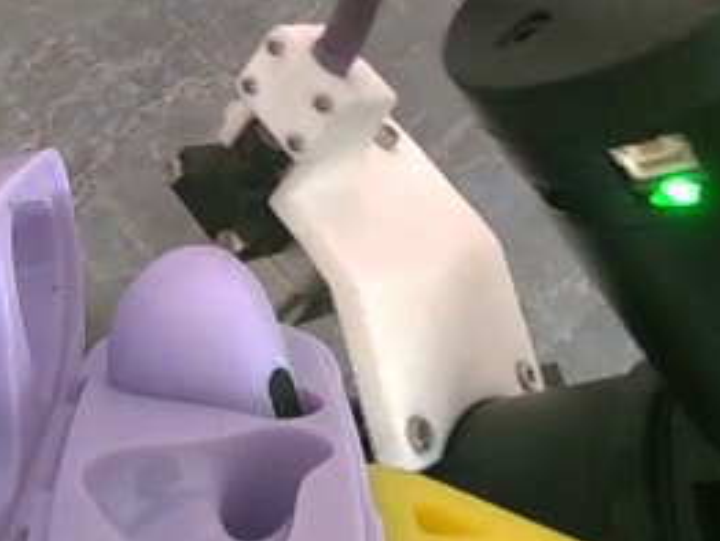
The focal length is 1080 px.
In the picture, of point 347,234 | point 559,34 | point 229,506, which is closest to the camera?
point 229,506

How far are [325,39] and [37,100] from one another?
5.65 inches

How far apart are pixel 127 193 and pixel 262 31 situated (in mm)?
81

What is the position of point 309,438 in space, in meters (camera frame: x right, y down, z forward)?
(-0.004, 0.011, 0.074)

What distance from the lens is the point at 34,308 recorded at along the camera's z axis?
3.08 inches

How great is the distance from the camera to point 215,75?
0.332m

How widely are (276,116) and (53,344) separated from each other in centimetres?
11.5

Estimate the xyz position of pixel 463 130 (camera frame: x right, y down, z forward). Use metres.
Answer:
(0.035, -0.049, 0.382)

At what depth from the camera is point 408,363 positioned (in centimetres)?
18.8

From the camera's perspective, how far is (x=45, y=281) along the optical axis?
0.271 ft

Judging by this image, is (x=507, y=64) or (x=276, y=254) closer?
(x=507, y=64)

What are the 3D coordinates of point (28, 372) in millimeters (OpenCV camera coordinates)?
(-22, 7, 72)

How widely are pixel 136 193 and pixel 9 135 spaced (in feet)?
0.129

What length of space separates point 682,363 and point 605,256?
1.6 centimetres

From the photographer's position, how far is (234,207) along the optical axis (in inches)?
7.83

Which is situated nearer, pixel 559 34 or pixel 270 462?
pixel 270 462

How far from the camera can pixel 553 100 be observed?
10.8 centimetres

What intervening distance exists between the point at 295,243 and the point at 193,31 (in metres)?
0.155

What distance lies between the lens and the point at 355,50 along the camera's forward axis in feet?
0.590

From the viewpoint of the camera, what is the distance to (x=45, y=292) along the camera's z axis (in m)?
0.082

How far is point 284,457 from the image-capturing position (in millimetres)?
73

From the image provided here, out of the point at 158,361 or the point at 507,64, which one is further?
the point at 507,64

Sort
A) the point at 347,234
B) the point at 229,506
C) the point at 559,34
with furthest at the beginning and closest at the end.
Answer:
the point at 347,234, the point at 559,34, the point at 229,506
